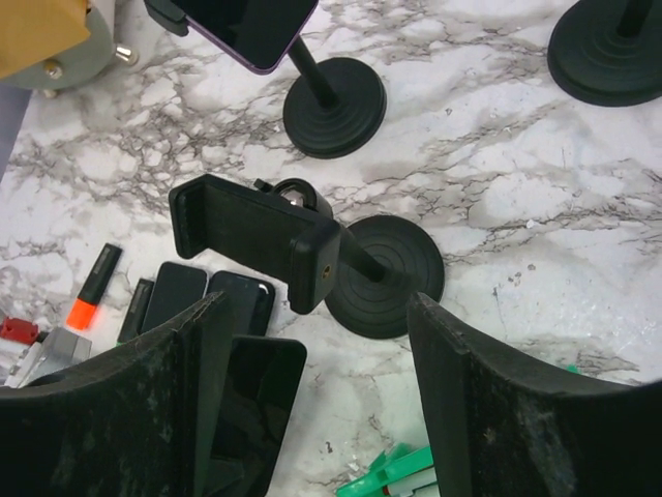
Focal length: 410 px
**Question:** The stand at pixel (x=334, y=111) or the phone at pixel (x=256, y=31): which one is nearer the fingertips?
**Answer:** The phone.

